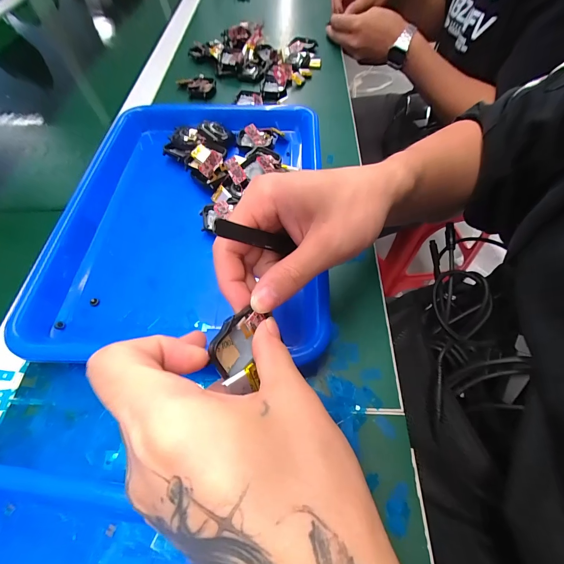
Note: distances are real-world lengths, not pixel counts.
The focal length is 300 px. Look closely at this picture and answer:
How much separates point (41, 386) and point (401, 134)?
70.7cm

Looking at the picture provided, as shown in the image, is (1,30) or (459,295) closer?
(459,295)

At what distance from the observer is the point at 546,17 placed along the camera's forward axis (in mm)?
384

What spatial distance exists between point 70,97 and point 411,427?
1284mm

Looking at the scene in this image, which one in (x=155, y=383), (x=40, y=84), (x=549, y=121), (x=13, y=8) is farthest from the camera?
(x=40, y=84)

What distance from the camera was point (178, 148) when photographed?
0.362m

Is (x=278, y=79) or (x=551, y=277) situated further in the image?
(x=278, y=79)

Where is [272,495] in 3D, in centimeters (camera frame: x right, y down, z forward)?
(-0.3, 6.5, 9.2)

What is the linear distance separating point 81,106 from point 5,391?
3.580 feet

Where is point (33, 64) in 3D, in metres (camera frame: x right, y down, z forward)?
(-0.728, -0.638, 0.885)

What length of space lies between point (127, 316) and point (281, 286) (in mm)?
160

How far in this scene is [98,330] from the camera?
0.251 m

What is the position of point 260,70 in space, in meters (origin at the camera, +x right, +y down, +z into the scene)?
(-0.035, -0.338, 0.484)

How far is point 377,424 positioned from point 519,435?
14.9cm

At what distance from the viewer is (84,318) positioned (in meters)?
0.258

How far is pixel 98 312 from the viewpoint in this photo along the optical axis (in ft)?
0.854

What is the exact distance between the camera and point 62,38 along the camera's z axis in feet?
2.797

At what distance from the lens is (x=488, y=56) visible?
464mm

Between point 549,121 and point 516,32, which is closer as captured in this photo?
point 549,121

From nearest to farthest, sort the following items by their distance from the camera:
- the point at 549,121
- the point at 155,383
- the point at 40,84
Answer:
the point at 155,383 < the point at 549,121 < the point at 40,84

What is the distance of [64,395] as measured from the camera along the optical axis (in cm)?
23.3

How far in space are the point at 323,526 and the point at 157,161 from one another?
40.0 cm

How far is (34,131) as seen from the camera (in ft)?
3.406
